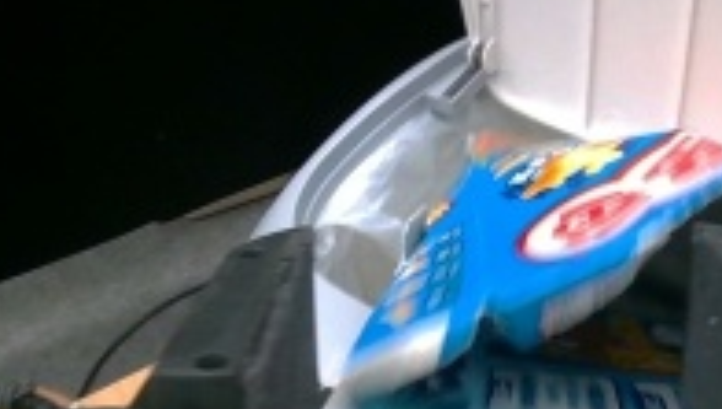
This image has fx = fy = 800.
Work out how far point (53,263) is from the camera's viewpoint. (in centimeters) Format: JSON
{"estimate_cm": 165.9}

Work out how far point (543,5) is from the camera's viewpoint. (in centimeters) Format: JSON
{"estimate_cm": 27.1}

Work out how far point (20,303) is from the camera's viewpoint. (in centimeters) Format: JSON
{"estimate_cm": 158.5}

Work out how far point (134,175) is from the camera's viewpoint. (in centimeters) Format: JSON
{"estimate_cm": 146.1}

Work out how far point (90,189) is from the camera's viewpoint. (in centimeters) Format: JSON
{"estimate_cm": 145.0}

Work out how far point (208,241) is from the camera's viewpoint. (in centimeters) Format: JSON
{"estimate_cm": 162.0}

